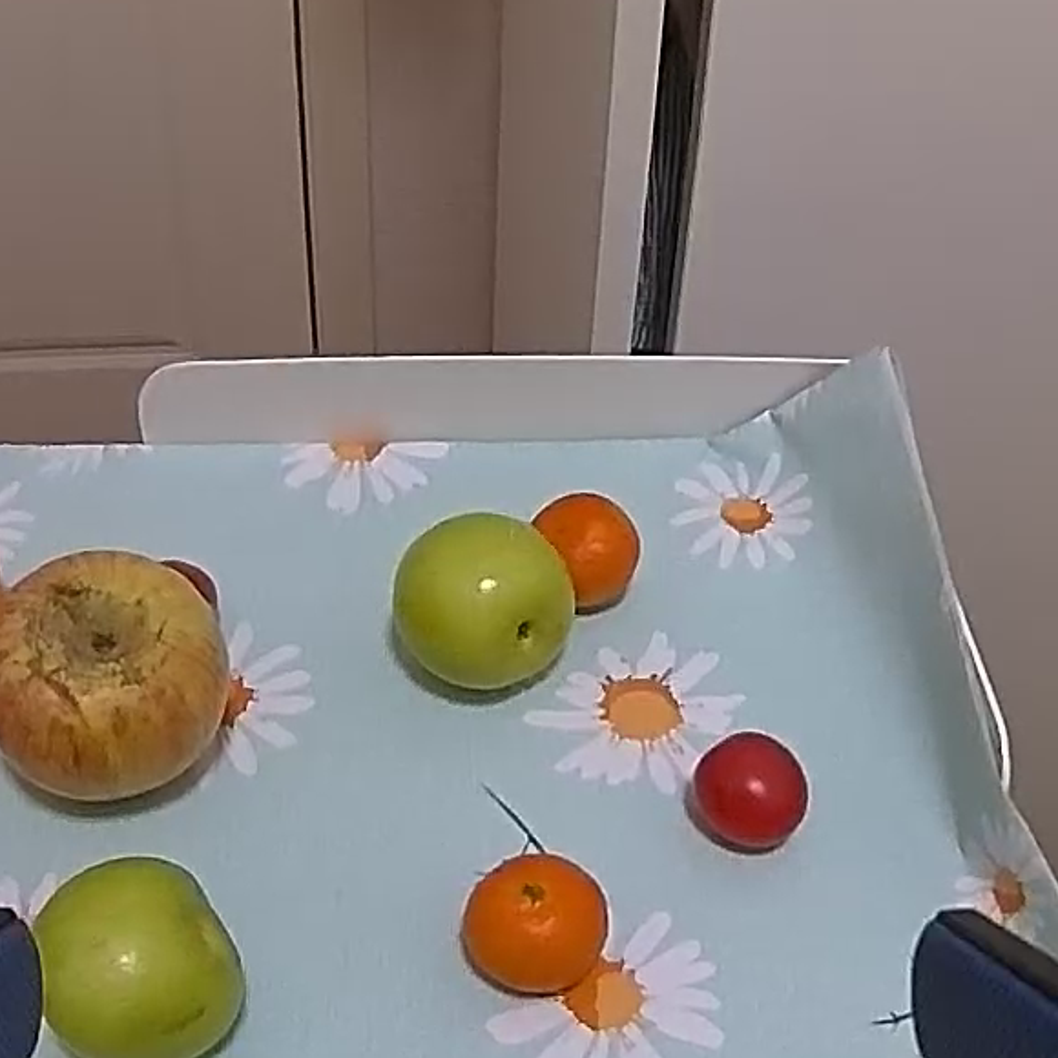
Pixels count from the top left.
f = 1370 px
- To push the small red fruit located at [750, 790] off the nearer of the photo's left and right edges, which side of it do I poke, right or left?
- Left
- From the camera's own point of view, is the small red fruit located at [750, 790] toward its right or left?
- Right
